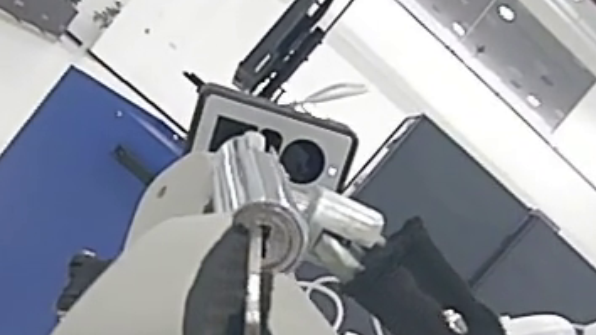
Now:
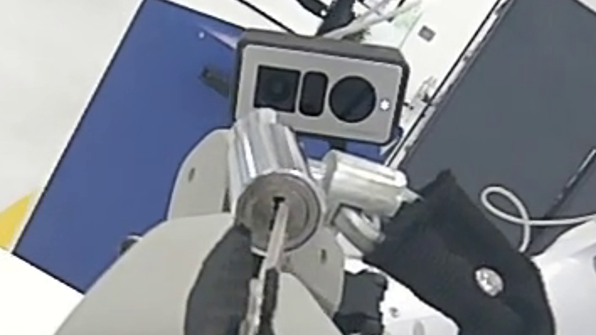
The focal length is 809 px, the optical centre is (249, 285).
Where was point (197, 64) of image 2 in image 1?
[111, 141]
